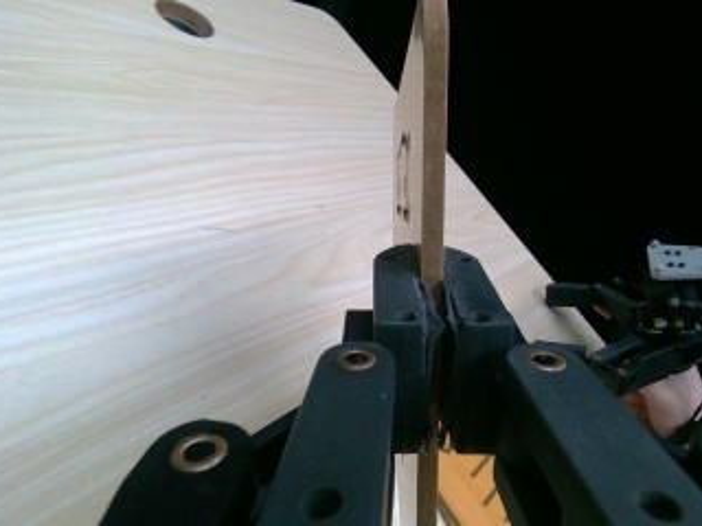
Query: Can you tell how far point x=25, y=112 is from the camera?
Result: 0.273 metres
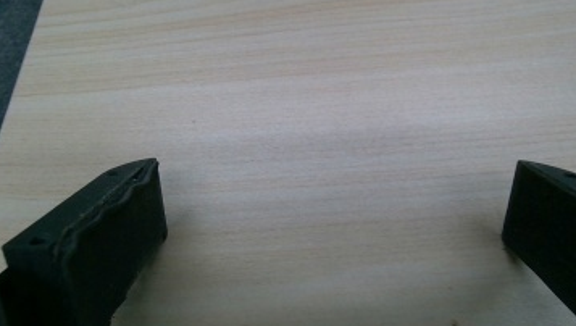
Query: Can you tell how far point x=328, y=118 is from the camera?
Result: 0.113 metres
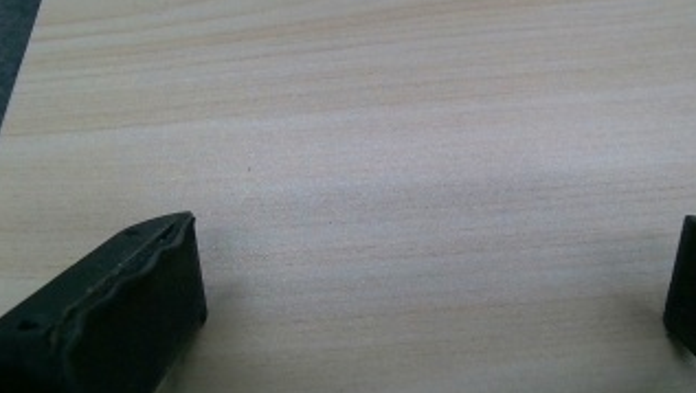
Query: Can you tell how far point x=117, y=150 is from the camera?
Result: 0.122 metres
